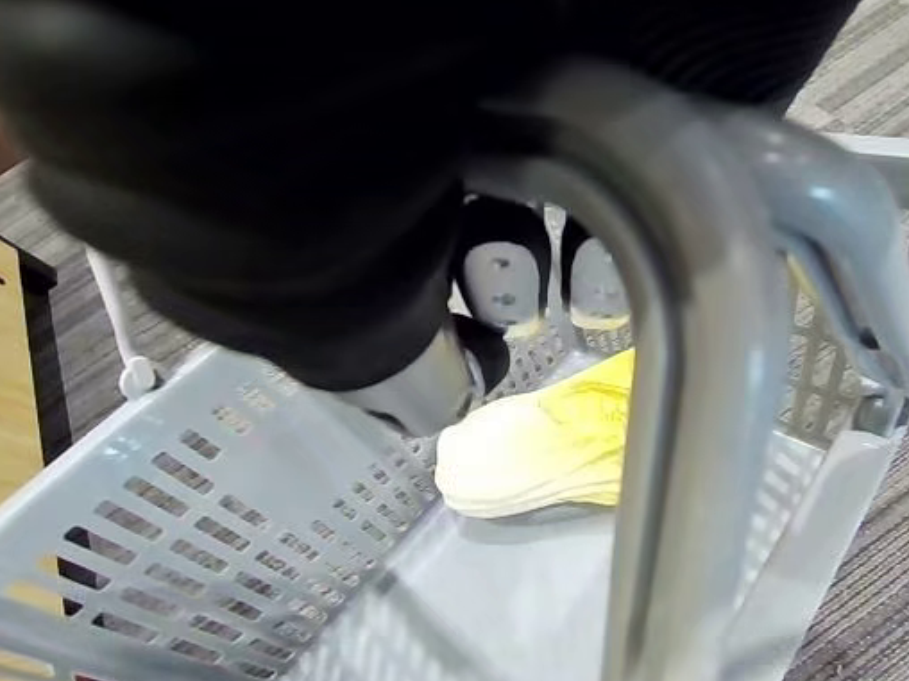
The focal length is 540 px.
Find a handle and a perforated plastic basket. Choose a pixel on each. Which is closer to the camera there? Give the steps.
Handle: at (652, 177), depth ≈ 5.9 cm
Perforated plastic basket: at (238, 571), depth ≈ 30.1 cm
Depths: 5.9 < 30.1
Closer: handle
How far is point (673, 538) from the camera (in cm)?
6.7
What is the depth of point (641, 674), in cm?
7.7
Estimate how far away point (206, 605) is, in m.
0.298
